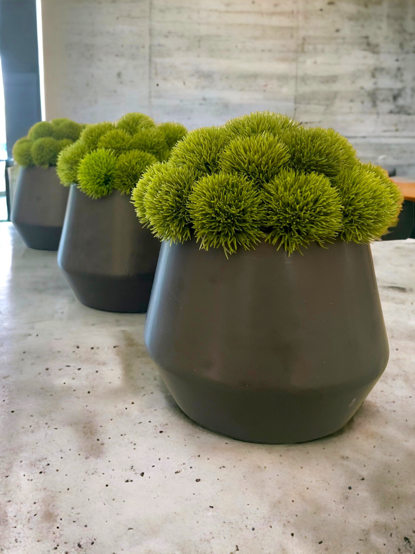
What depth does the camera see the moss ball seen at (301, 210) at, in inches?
Approx. 23.1 in
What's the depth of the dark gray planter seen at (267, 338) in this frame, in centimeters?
Approx. 60.4 cm
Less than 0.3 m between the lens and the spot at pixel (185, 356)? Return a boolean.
False
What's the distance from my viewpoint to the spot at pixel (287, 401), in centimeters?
Approx. 61.4 cm
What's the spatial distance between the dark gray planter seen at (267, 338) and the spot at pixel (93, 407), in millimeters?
Approx. 197 mm
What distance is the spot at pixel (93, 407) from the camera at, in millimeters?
Approx. 716 mm
